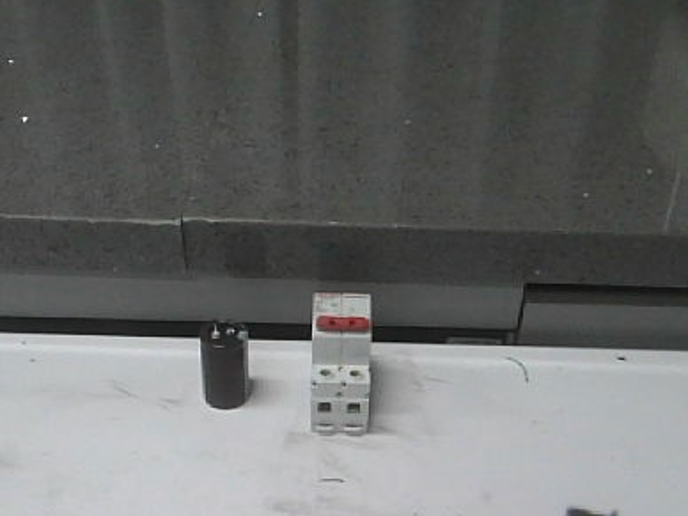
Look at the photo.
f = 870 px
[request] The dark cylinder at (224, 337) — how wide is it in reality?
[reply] 2.7 cm
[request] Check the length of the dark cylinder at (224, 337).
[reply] 5.7 cm
